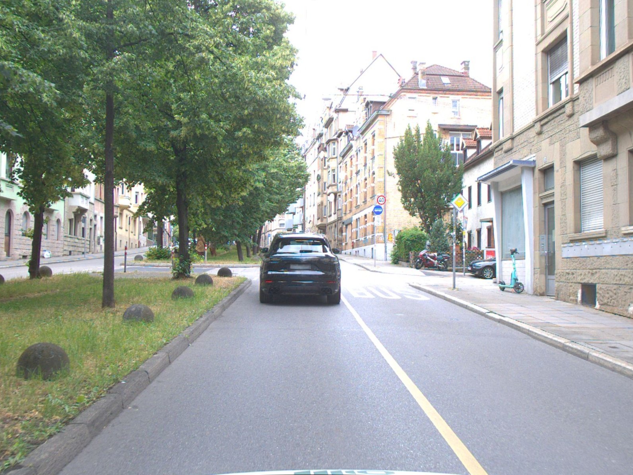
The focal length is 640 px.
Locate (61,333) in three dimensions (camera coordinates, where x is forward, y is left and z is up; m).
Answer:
(8.41, 3.37, -1.21)

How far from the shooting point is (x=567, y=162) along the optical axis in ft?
52.9

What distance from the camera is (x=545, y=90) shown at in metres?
17.3

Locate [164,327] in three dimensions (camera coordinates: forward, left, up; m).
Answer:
(9.68, 2.31, -1.29)

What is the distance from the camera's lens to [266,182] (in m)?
39.9

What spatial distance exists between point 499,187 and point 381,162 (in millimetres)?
32534

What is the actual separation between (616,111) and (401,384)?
8.87 meters

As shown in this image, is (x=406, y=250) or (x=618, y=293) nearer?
(x=618, y=293)

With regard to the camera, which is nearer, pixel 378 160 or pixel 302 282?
pixel 302 282

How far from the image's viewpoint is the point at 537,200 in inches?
715

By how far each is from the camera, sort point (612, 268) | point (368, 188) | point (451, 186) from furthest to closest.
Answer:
1. point (368, 188)
2. point (451, 186)
3. point (612, 268)

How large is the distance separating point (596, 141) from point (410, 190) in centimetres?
2859

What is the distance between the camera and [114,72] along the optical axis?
421 inches

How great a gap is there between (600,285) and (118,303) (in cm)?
1044

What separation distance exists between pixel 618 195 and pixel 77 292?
39.8ft

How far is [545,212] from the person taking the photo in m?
17.5

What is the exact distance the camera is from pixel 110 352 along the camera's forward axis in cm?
735

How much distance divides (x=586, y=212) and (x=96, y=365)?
1259cm

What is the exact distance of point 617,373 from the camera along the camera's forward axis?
7.96m

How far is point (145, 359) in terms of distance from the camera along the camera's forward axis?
7172mm

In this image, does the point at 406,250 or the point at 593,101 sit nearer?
the point at 593,101

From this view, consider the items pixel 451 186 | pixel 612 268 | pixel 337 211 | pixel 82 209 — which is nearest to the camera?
pixel 612 268

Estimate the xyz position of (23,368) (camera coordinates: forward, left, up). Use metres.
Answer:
(5.95, 2.74, -1.16)
